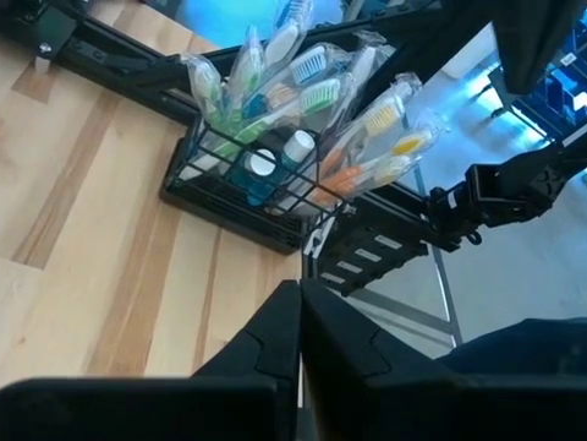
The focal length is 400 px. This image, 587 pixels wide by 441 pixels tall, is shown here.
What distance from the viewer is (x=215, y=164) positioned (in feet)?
1.137

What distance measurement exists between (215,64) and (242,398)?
0.405 metres

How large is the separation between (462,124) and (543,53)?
3.670 metres

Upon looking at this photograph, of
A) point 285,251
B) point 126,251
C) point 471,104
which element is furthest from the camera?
point 471,104

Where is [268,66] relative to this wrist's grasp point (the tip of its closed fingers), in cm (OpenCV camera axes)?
(-2.1, -13.1, 17.6)

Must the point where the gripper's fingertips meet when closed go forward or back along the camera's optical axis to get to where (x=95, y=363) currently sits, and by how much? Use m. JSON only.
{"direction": "forward", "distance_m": 0.157}

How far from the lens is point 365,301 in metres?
1.786

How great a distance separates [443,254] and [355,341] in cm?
249.3

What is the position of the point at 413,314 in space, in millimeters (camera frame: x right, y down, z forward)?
(573, 450, 1937)

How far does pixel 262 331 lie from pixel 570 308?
141.79 inches

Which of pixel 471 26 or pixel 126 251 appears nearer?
pixel 126 251

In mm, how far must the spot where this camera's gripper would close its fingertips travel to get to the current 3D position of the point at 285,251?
316

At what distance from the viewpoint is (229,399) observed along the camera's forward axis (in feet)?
0.112

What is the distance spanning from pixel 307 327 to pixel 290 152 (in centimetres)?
30.0

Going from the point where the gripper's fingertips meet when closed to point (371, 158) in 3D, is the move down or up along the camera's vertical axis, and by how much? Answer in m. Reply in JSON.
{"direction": "up", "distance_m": 0.070}

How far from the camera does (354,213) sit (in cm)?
56.8

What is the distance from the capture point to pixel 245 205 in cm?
40.0

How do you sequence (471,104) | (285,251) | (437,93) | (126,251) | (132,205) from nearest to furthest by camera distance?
(126,251)
(132,205)
(285,251)
(437,93)
(471,104)

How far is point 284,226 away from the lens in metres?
0.419

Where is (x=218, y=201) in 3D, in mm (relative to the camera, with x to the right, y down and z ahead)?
(-75, -18, 387)

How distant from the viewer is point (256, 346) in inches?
2.63

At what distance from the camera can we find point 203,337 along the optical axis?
1.064 feet

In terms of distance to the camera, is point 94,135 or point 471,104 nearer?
point 94,135

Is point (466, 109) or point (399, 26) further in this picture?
point (466, 109)

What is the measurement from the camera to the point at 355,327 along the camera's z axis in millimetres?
76

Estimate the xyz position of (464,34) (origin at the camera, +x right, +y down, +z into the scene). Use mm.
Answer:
(149, -163, 358)

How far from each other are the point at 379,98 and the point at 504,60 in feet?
0.328
